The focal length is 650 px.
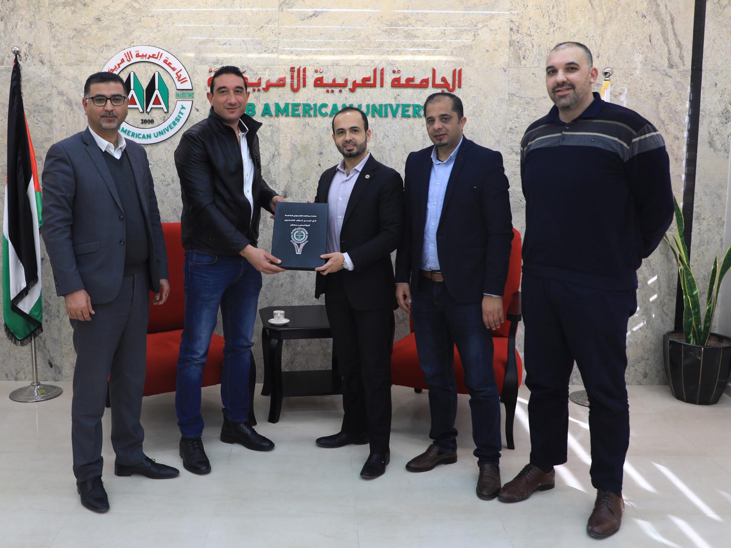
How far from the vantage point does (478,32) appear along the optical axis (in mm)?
4496

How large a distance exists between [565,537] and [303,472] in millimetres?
1276

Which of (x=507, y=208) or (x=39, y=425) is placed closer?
(x=507, y=208)

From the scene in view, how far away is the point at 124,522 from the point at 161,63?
9.94ft

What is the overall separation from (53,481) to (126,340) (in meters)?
0.81

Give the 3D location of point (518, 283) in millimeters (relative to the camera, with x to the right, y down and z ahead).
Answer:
(929, 56, 3985)

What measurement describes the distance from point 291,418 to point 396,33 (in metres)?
2.66

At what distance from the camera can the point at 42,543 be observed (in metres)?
2.59

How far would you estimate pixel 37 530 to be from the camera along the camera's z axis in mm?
2685

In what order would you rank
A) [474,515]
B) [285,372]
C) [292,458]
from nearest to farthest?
[474,515]
[292,458]
[285,372]

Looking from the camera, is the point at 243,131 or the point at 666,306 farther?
the point at 666,306

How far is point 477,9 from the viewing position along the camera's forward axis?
4484mm

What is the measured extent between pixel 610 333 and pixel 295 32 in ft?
9.79

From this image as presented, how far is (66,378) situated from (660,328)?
4311mm

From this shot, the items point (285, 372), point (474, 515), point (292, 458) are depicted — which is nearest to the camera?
point (474, 515)

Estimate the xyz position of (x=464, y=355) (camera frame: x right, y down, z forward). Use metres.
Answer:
(0.47, 0.39, 3.10)

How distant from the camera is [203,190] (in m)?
3.20

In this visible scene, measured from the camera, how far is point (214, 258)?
3263 millimetres

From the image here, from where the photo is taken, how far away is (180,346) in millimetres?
3501

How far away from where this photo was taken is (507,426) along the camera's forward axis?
3596 millimetres

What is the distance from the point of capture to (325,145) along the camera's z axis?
4.56 m

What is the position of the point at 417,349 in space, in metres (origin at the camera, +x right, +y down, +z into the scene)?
(0.26, 0.37, 3.25)
